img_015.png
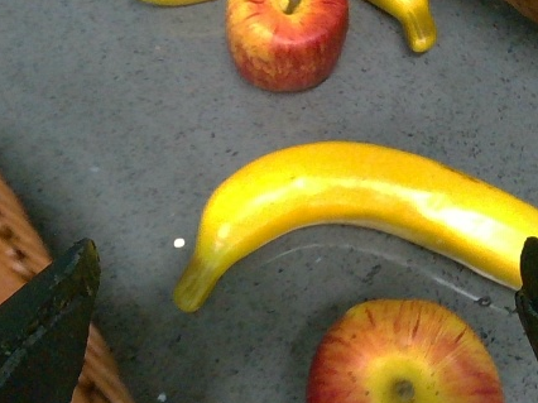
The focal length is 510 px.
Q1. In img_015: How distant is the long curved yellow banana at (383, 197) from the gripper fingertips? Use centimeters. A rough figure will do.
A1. approximately 13 centimetres

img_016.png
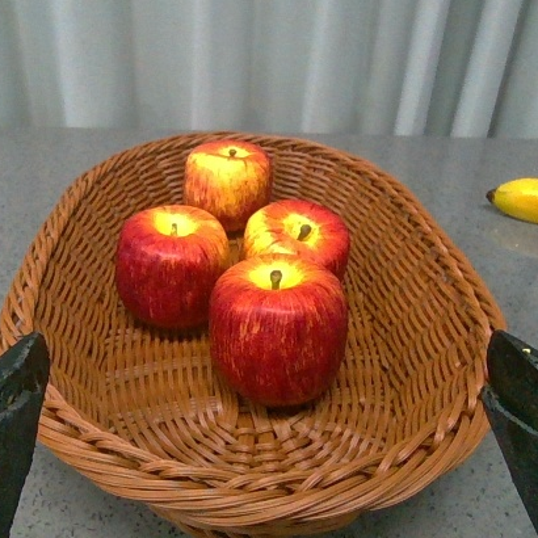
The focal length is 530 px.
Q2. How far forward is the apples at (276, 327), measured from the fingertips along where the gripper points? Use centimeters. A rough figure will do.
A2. approximately 10 centimetres

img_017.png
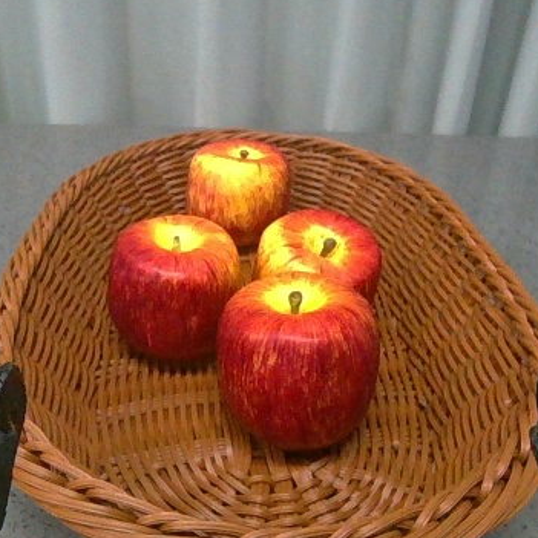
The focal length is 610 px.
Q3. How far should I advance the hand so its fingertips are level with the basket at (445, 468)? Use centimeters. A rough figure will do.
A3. approximately 9 centimetres

